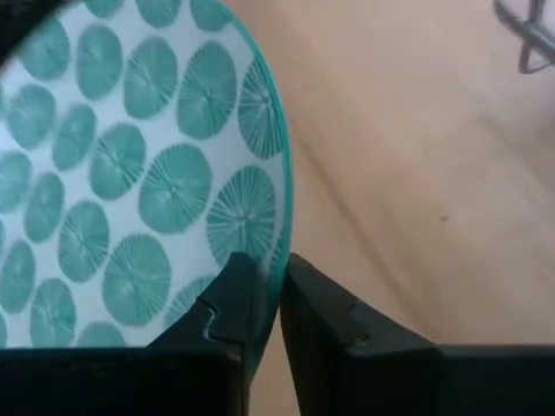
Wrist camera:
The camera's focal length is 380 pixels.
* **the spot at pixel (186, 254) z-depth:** 13.3cm
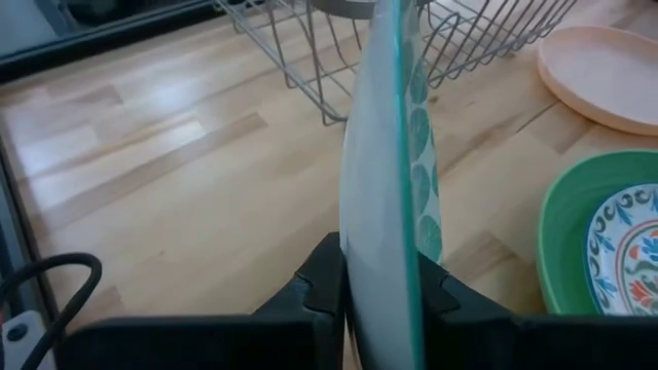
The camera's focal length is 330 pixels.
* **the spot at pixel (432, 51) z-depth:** 37.0cm
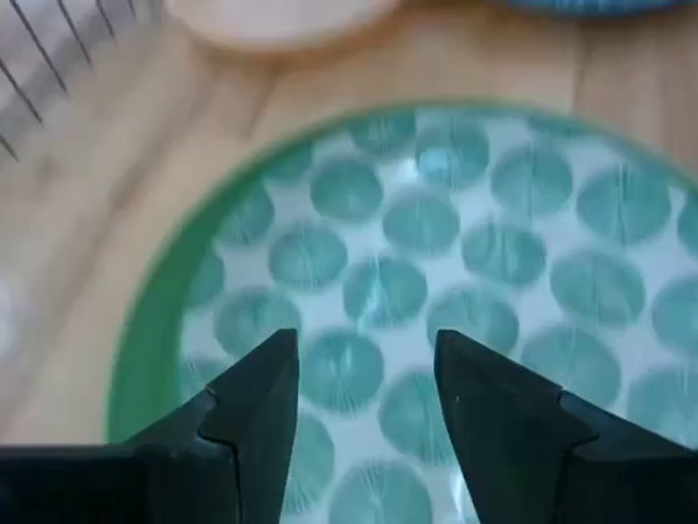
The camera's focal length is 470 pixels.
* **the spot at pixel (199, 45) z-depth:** 33.5cm
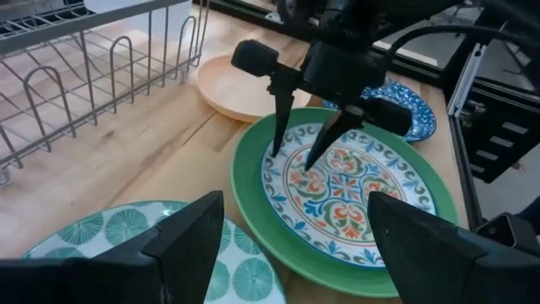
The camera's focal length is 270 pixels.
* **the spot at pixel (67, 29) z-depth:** 21.4cm
